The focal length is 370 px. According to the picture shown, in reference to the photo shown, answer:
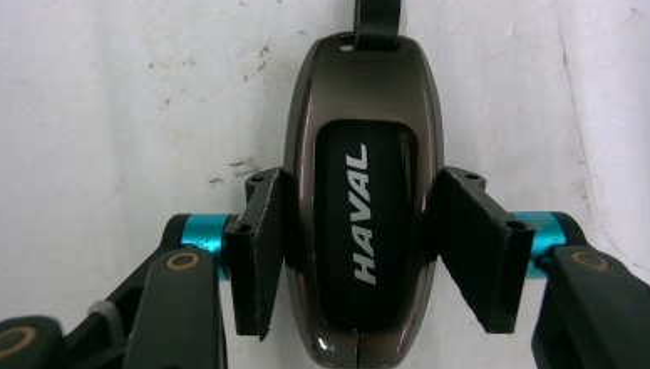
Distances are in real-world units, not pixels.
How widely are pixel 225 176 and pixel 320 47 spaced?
0.157ft

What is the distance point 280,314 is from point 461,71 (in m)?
0.091

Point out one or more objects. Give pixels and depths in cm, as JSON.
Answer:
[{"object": "haval key fob", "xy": [359, 233], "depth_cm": 8.2}]

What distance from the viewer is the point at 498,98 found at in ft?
0.357

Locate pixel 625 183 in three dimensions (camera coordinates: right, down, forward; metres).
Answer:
(0.091, 0.000, 0.110)

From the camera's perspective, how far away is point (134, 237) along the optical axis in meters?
0.109

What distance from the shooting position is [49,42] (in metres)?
0.107

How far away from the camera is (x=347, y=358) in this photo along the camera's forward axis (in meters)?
0.080

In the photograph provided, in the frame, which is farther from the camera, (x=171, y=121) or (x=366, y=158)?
(x=171, y=121)

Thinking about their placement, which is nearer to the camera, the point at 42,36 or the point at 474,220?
the point at 474,220

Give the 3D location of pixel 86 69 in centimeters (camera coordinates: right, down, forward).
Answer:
(-7.1, -3.4, 10.7)

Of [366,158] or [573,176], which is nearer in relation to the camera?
[366,158]

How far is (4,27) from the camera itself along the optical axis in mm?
107

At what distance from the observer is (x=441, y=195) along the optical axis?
8.4 centimetres

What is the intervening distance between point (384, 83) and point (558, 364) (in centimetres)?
6.3

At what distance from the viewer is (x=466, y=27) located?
10.8cm

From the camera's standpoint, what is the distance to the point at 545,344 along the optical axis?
0.221 feet

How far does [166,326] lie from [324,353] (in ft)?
0.133
